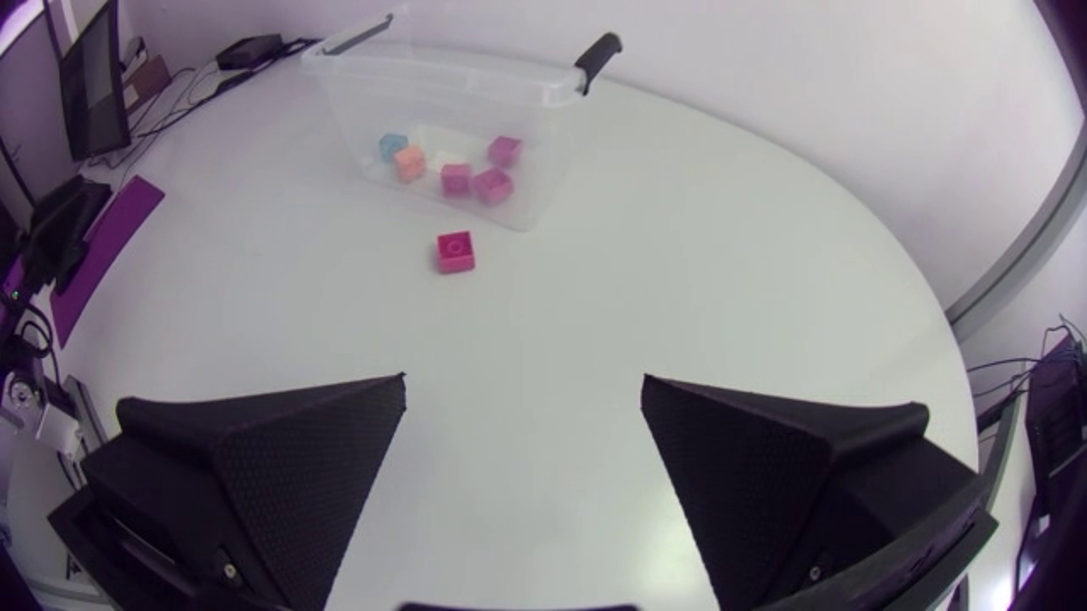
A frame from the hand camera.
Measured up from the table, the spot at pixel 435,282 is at 0.0 cm.
